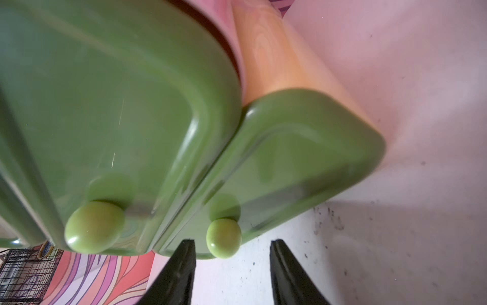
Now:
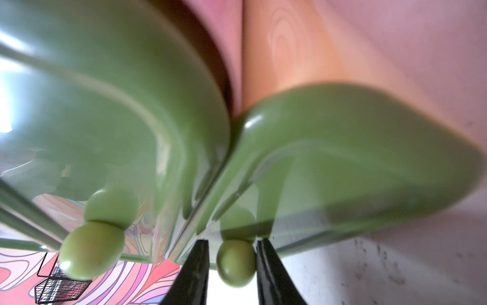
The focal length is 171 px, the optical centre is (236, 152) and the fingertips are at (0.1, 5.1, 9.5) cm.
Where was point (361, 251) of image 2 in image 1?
[317, 214]
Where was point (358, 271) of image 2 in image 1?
[315, 229]
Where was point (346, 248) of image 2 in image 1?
[308, 214]
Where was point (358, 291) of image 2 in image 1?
[315, 243]
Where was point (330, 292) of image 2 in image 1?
[296, 250]
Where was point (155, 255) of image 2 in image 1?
[141, 245]
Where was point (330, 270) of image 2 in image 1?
[296, 234]
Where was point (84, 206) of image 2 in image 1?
[88, 187]
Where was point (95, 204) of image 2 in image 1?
[100, 184]
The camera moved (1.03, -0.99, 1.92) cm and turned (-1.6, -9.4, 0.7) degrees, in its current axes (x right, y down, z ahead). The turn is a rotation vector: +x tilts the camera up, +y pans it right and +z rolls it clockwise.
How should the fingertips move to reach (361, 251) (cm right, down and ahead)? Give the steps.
Same point in image 1: (317, 214)
Lens distortion: small
With the camera's turn undone = (317, 214) rotated by (1.6, 9.4, -0.7) degrees = (354, 213)
Shift in y = 213 − 251 = -38 px
Pixels from centre = 213 − 152 = 61 px
Depth = (focal length × move down − pixels from centre × move ahead) / shift = (171 × (-0.99) − 61 × 1.92) / (-38) = (-169.29 − 117.12) / (-38) = -286.41 / (-38) = 7.5 cm
Right of the camera ≈ 5.5 cm
Down from the camera ≈ 4.1 cm
From the fingertips = (right, down, depth) − fingertips = (5.5, 4.1, 7.5) − (0.1, 5.1, 9.5) = (5.4, -1.0, -2.0) cm
Between the fingers? no
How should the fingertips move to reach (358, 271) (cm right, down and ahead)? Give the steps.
Same point in image 1: (315, 229)
Lens distortion: small
With the camera's turn undone = (315, 229) rotated by (1.6, 9.4, -0.7) degrees = (352, 229)
Shift in y = 229 − 271 = -42 px
Pixels from centre = 229 − 152 = 77 px
Depth = (focal length × move down − pixels from centre × move ahead) / shift = (171 × (-0.99) − 77 × 1.92) / (-42) = (-169.29 − 147.84) / (-42) = -317.13 / (-42) = 7.6 cm
Right of the camera ≈ 5.4 cm
Down from the camera ≈ 4.9 cm
From the fingertips = (right, down, depth) − fingertips = (5.4, 4.9, 7.6) − (0.1, 5.1, 9.5) = (5.3, -0.2, -1.9) cm
Between the fingers? no
